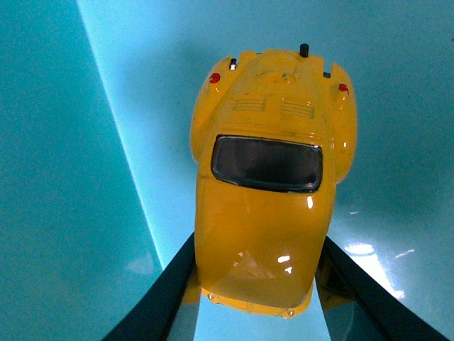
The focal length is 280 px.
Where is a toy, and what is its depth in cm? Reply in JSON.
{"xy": [273, 129], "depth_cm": 6.9}
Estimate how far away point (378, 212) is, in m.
0.123
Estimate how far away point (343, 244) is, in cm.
13.0
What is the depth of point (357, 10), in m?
0.111
